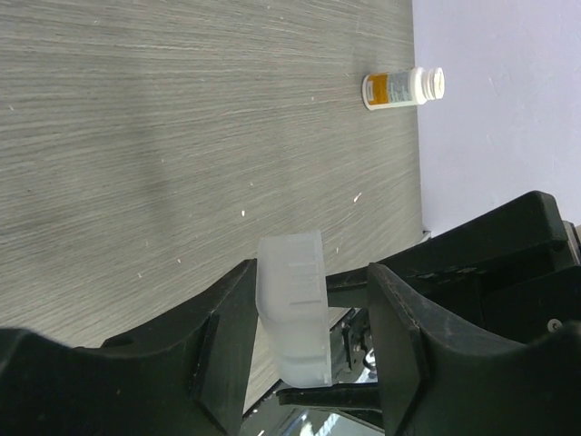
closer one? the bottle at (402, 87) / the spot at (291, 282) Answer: spot at (291, 282)
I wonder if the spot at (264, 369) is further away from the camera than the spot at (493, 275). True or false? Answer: true
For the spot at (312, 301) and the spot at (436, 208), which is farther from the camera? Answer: spot at (436, 208)
